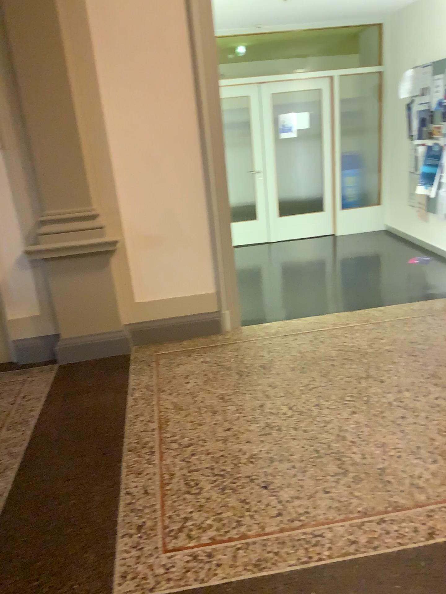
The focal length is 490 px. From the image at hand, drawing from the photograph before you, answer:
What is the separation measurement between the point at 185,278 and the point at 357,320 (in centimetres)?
142

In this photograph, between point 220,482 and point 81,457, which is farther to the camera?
point 81,457

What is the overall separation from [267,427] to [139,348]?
1488 mm

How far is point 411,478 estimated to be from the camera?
2.19 meters

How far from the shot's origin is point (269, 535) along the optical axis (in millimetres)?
1950

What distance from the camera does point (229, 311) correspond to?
157 inches

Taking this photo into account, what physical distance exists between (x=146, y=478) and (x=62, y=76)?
2.62 metres

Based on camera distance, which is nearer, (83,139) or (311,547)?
(311,547)

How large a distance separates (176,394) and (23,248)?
1593 mm

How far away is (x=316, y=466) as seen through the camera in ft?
7.61

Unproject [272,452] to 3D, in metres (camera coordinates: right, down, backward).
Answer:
(0.25, 0.81, -2.45)

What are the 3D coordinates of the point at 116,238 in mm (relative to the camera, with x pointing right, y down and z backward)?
(-795, -387, -3699)

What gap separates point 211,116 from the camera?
3.52 m

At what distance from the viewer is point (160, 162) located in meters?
3.59

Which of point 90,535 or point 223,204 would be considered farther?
point 223,204

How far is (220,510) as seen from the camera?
82.8 inches

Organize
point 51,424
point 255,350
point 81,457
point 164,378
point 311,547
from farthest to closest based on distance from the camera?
point 255,350, point 164,378, point 51,424, point 81,457, point 311,547

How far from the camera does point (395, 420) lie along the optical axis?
2611 millimetres

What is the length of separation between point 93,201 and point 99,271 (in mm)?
512

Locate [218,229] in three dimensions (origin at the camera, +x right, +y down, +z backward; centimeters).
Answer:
(-3, -47, -381)

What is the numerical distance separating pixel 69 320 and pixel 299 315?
190 centimetres

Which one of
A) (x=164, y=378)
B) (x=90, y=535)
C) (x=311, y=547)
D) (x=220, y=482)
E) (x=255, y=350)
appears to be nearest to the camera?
(x=311, y=547)

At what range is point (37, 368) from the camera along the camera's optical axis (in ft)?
12.0
